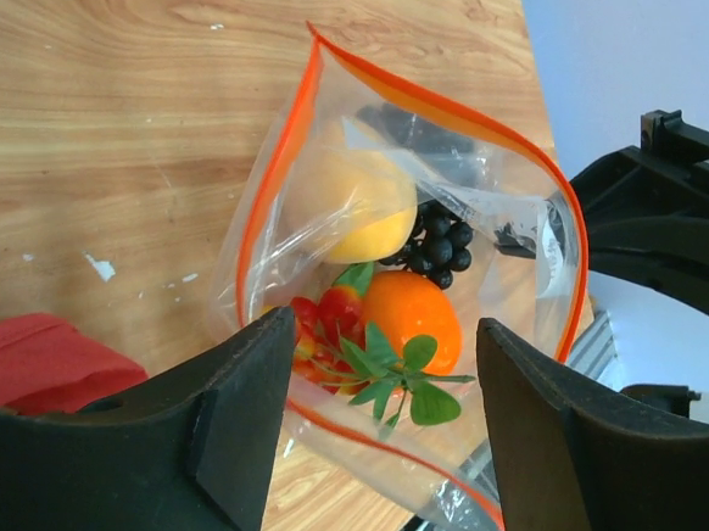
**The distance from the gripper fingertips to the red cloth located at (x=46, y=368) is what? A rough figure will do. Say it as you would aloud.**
twelve centimetres

